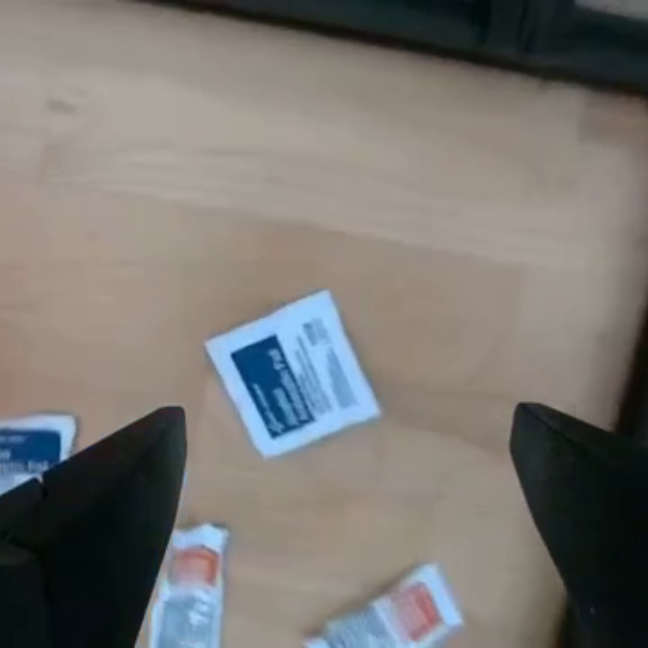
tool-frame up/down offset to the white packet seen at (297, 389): Down: 43 mm.
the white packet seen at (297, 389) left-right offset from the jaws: Left: 9 mm.
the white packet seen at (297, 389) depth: 218 mm.
